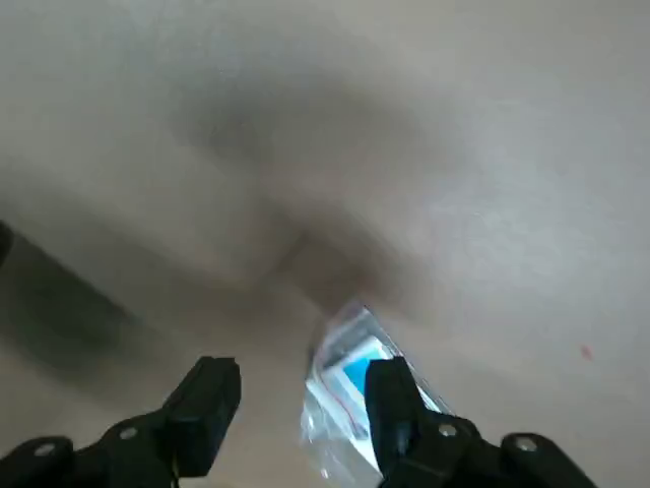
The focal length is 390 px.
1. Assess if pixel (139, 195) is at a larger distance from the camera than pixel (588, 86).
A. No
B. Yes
B
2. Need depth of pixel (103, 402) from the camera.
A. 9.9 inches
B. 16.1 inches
A
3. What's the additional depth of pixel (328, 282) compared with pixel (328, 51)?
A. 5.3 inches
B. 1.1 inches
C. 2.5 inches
B
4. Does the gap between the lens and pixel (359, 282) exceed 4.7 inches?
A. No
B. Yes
B
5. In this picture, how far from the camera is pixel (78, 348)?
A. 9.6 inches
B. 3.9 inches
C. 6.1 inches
A
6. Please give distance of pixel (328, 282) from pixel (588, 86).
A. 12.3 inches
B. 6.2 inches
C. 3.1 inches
B
